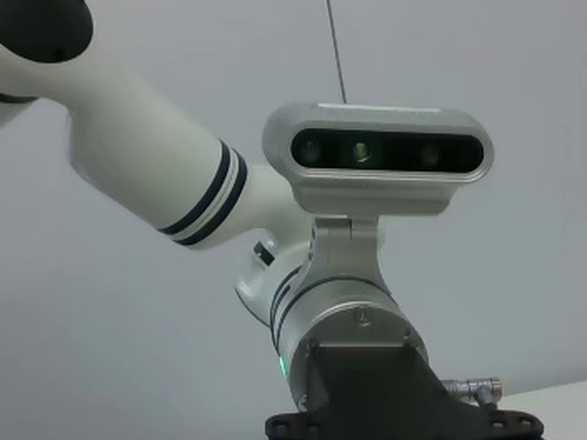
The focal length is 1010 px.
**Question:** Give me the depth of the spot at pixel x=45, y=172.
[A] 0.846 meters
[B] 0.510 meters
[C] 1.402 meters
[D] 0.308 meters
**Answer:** A

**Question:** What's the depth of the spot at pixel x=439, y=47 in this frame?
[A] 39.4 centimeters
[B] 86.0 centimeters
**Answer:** B

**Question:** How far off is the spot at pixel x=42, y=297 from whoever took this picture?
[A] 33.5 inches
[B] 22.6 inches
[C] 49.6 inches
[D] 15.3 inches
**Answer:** A

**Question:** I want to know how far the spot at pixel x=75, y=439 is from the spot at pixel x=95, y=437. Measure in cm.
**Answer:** 1.6 centimeters.

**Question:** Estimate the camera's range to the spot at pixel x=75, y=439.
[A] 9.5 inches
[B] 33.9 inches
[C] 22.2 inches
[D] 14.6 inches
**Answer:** B

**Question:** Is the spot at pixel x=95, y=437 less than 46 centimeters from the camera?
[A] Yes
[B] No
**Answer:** B

